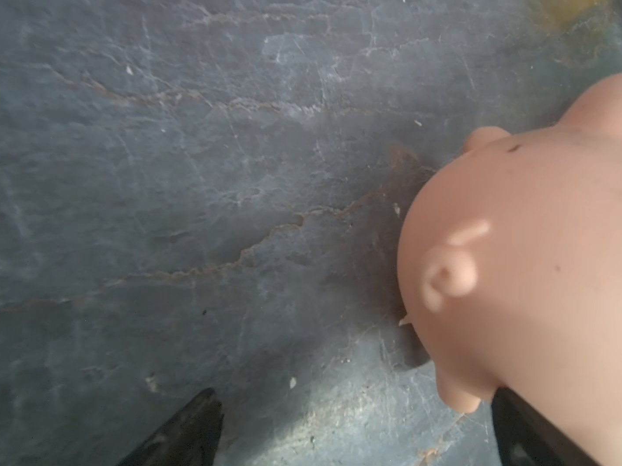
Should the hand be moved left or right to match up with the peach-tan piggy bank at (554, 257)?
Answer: Right, judging by the image.
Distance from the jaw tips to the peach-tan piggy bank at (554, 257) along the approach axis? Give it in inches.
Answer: Around 0.2 in forward.
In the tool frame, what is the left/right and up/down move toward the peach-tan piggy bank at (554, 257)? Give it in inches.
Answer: It's 2.1 in right and 1.8 in up.
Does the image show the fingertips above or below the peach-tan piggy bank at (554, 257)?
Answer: In the image, the fingertips are below the peach-tan piggy bank at (554, 257).
